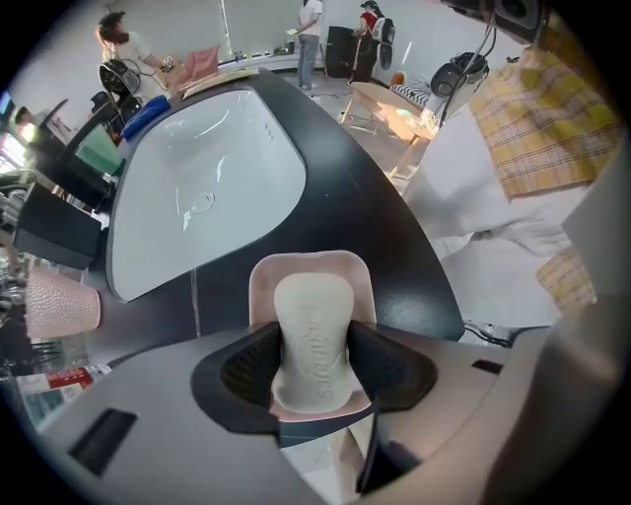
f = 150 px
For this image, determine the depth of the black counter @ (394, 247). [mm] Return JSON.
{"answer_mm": 135}
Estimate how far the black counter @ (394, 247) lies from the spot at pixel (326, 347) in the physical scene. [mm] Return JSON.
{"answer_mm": 108}
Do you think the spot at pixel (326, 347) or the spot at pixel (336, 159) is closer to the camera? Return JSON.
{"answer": "spot at pixel (326, 347)"}
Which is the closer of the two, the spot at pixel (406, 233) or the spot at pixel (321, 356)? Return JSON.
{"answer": "spot at pixel (321, 356)"}
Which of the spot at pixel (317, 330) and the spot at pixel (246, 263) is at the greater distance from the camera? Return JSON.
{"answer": "spot at pixel (246, 263)"}
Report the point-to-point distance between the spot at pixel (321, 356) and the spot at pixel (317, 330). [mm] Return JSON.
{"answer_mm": 17}
